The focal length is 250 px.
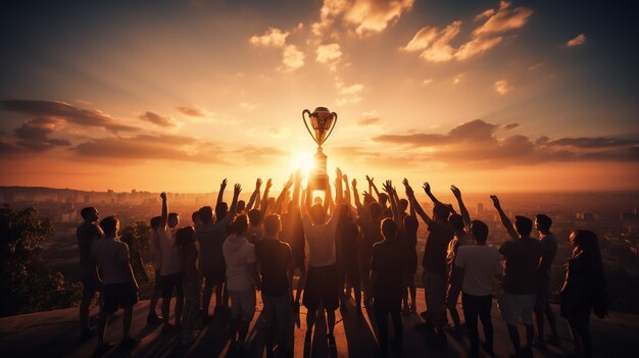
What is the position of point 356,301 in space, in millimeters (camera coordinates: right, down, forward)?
(907, 2982, 6203)

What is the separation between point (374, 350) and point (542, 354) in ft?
10.2

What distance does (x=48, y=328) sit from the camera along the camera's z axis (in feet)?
19.3

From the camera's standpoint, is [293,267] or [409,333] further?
[293,267]

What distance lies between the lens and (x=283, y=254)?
4273 millimetres

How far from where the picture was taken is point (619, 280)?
39.0m

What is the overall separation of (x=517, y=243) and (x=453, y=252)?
1.09m

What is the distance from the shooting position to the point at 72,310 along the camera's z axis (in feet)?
22.5

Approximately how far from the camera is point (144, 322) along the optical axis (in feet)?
19.8

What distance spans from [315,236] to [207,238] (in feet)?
8.08

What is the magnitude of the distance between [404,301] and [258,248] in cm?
405

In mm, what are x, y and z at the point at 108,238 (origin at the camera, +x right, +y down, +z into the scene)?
(-3909, 1098, 4727)

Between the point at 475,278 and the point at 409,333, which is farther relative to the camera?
the point at 409,333

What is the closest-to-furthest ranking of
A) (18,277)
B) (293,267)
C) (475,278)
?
(475,278) → (293,267) → (18,277)

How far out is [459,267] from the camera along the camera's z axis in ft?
14.8

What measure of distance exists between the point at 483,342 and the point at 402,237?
263 centimetres

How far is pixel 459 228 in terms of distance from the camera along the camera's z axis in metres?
4.95

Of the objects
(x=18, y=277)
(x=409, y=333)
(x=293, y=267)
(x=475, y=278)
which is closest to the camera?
(x=475, y=278)

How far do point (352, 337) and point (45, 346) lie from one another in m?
6.24

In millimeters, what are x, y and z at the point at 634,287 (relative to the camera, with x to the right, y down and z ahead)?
(45952, 15789, 37188)

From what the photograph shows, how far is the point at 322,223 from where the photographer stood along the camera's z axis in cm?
496

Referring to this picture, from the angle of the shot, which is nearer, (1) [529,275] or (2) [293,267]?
(1) [529,275]

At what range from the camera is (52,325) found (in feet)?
19.7
